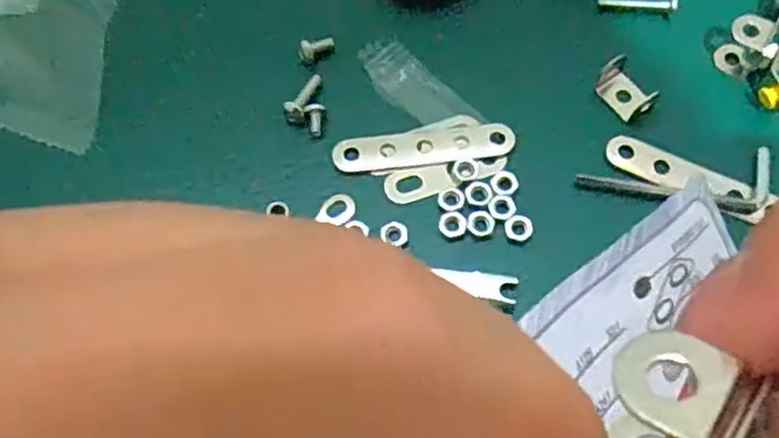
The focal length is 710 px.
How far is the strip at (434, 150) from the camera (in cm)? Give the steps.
Opposite edges: (331, 158), (515, 137)
True size ≈ 5.0 cm
Size in the image = √((515 − 331)² + (158 − 137)²) = 185 px
Depth = focal length × true size ÷ size in the image = 710 × 5.0 ÷ 185 = 19.2 cm
